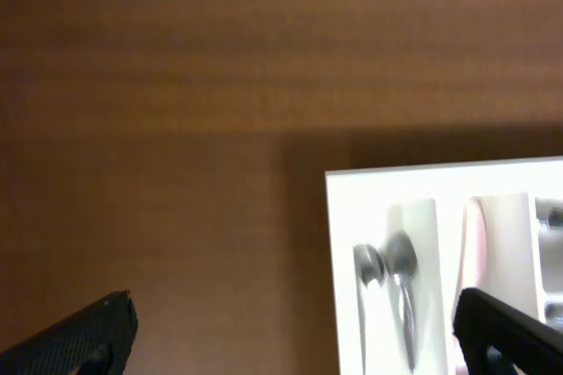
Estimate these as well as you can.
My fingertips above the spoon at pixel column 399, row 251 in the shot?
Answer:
No.
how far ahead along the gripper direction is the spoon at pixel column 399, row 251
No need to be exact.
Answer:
About 20 centimetres.
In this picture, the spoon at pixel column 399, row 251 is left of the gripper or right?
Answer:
I'd say right.
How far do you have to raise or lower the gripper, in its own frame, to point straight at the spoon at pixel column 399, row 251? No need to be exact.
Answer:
It's 13 centimetres down in the gripper's frame.
